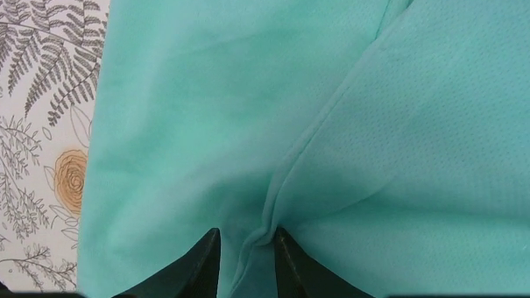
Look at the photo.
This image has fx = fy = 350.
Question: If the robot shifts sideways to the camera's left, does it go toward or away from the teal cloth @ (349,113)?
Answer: away from

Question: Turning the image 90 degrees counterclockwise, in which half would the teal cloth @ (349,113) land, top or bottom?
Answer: top

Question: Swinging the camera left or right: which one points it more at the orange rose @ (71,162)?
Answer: left

